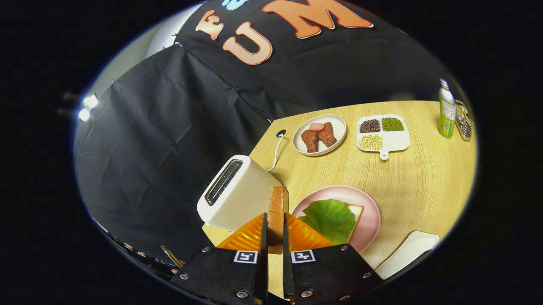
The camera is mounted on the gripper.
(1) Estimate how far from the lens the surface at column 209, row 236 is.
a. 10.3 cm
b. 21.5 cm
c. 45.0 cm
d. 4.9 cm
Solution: c.
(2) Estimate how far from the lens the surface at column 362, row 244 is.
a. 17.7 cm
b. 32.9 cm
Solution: a.
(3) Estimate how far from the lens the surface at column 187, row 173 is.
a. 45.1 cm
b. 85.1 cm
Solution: b.
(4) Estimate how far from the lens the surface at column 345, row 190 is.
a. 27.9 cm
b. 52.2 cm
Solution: a.
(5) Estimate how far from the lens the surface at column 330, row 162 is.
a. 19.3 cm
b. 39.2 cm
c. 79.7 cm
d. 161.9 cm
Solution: b.
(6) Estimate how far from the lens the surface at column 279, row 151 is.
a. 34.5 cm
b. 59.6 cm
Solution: b.
